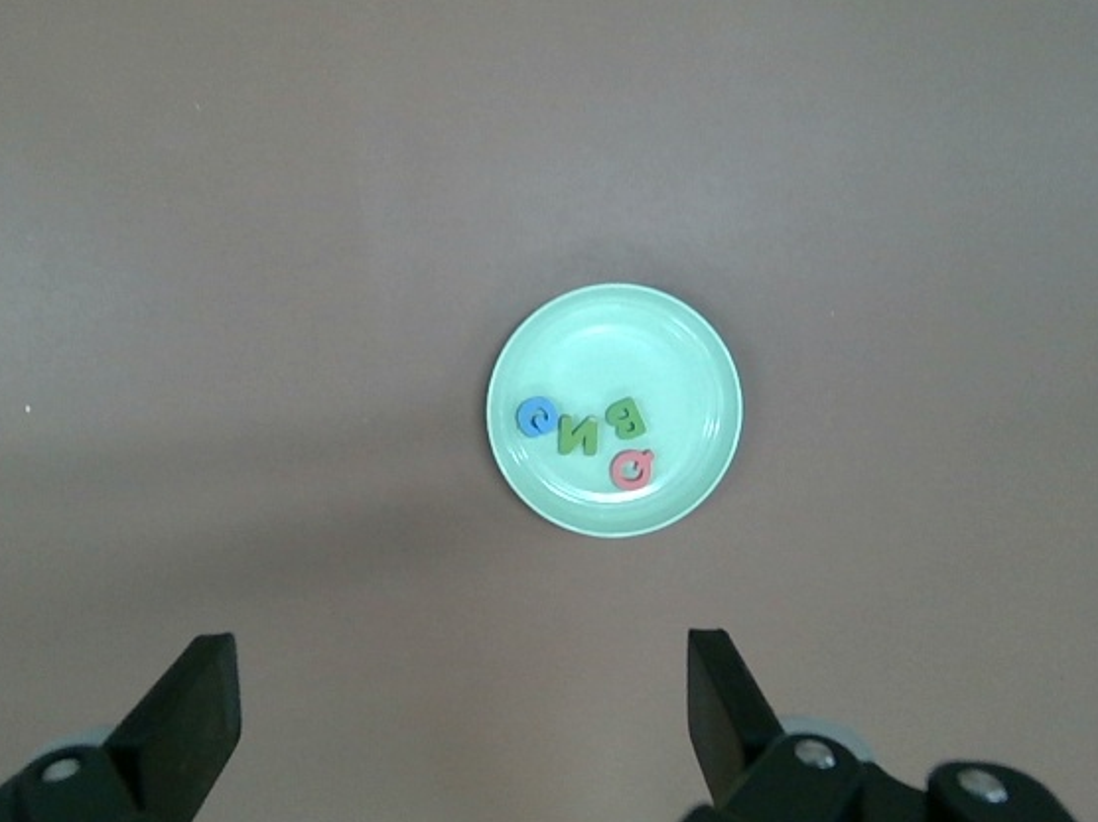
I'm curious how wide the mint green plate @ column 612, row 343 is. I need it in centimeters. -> The mint green plate @ column 612, row 343: about 20.0 centimeters.
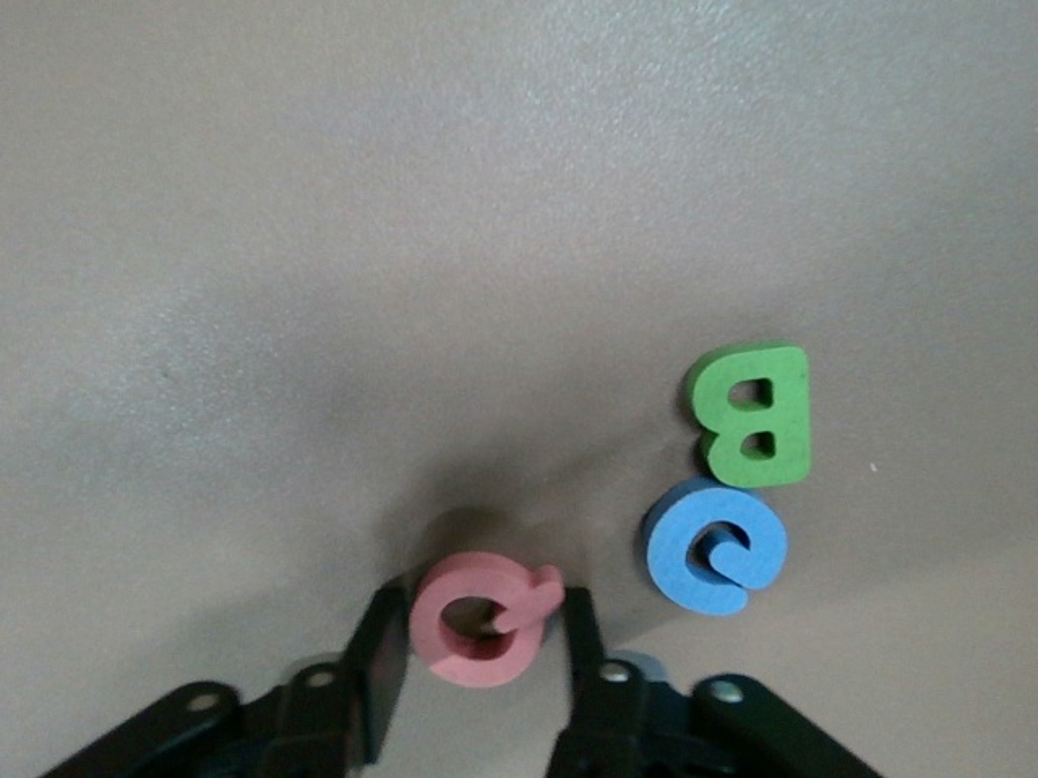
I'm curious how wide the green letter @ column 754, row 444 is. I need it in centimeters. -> The green letter @ column 754, row 444: about 2.4 centimeters.
